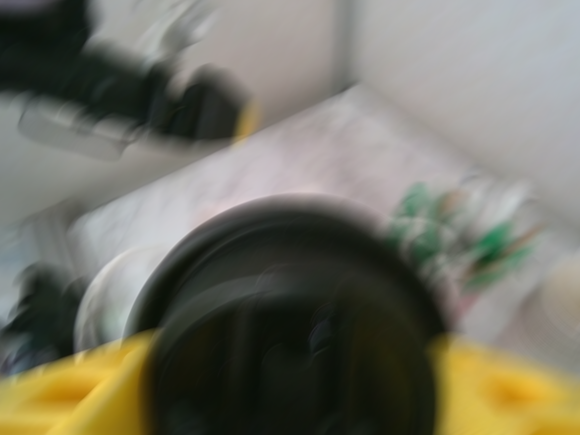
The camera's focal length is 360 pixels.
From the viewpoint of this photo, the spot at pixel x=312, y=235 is 89 mm away.
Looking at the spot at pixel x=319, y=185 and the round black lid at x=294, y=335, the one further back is the spot at pixel x=319, y=185.
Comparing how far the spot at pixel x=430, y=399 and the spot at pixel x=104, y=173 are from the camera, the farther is the spot at pixel x=104, y=173.
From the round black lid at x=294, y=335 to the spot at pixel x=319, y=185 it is 645 mm.
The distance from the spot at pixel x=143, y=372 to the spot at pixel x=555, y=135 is 673 mm.
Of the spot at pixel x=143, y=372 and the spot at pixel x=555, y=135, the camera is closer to the spot at pixel x=143, y=372.
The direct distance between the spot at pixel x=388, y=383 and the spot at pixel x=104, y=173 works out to 791 mm.
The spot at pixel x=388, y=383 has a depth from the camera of 78 mm.
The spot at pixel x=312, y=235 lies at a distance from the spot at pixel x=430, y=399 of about 45 mm.
